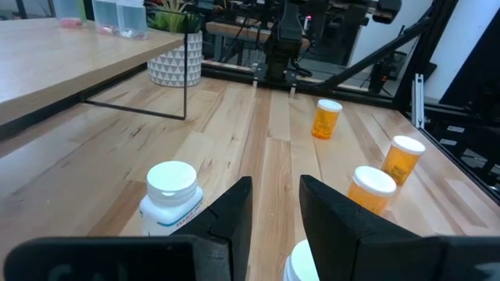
Input: Tell me the sideways offset of the white cap near (x=373, y=180) relative to the end effector. Use meters.
Output: right: 0.119
Input: How far away from the viewer does the white cap near (x=373, y=180) sit in meters? Number only.
Output: 0.269
Input: I need the approach-axis distance from the fingertips to the white bottle near (x=170, y=204). Use meters. Number only.
Output: 0.070
Input: What move in the plane normal to the approach direction makes the tool tip face the white bottle near (x=170, y=204) head-on in meters?
Output: left: 0.073 / down: 0.055
